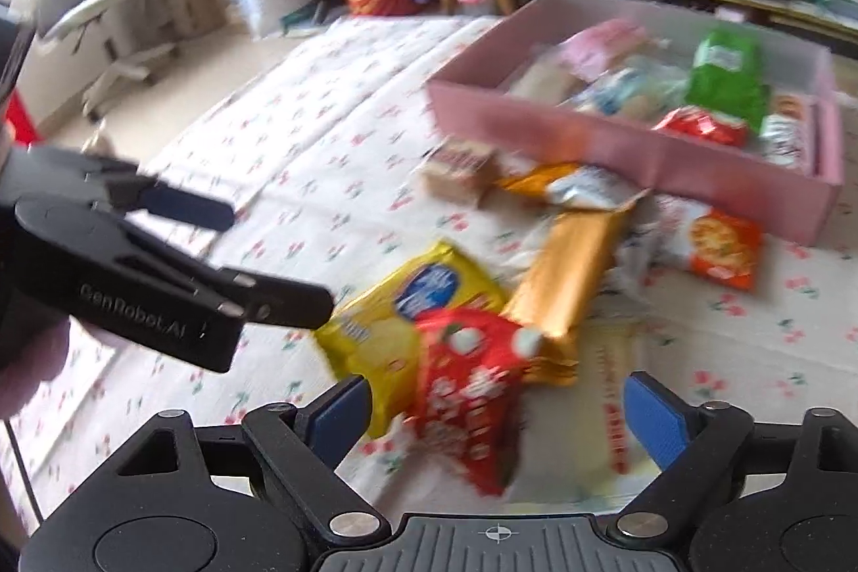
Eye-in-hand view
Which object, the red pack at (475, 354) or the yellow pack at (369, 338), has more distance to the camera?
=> yellow pack
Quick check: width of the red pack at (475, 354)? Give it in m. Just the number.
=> 0.036
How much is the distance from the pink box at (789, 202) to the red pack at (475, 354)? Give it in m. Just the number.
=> 0.179
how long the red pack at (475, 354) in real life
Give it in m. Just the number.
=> 0.056
